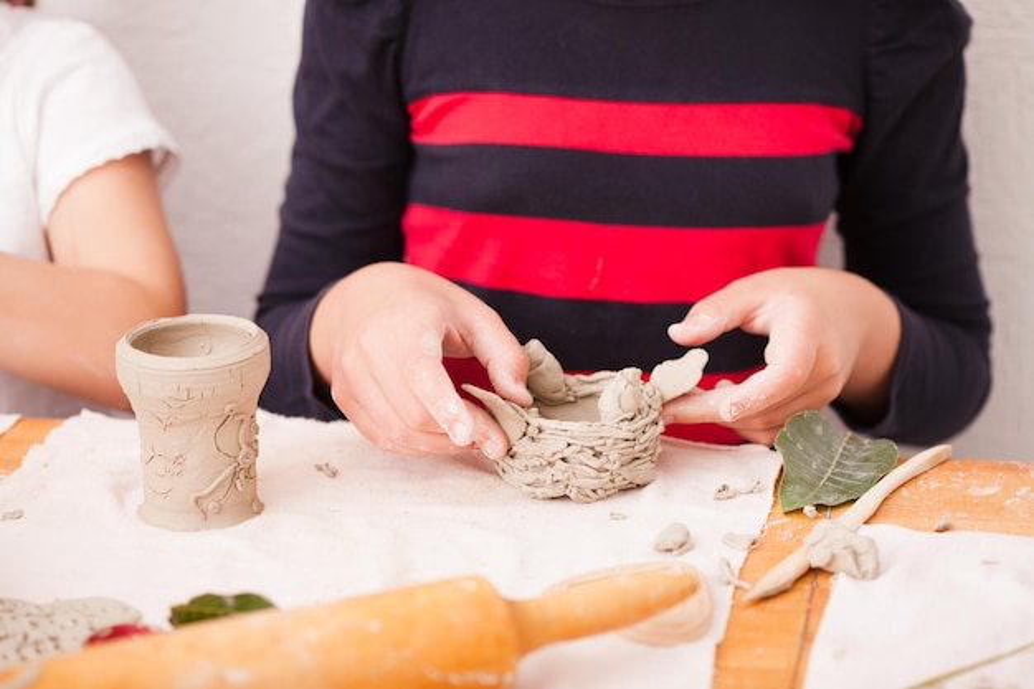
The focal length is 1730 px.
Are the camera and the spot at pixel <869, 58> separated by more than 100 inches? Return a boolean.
False
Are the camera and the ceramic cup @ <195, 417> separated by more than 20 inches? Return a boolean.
True
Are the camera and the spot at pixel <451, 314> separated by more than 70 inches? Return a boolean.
False
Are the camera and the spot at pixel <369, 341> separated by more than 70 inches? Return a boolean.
False
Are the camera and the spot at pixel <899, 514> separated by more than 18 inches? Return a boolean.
True
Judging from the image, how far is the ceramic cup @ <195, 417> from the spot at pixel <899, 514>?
Around 371 millimetres, point to point.
